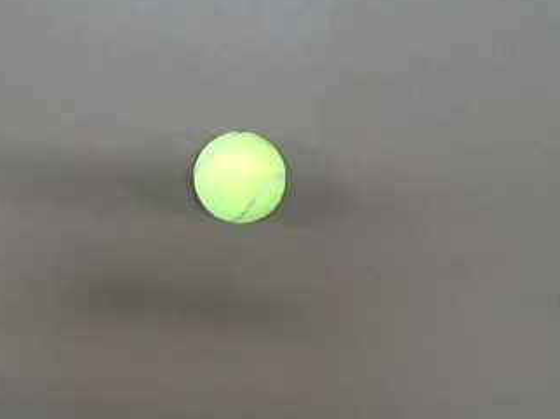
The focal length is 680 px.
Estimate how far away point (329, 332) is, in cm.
54.8
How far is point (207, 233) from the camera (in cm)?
52.9
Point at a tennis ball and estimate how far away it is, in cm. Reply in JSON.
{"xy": [239, 167], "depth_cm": 46.7}
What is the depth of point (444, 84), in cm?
49.7
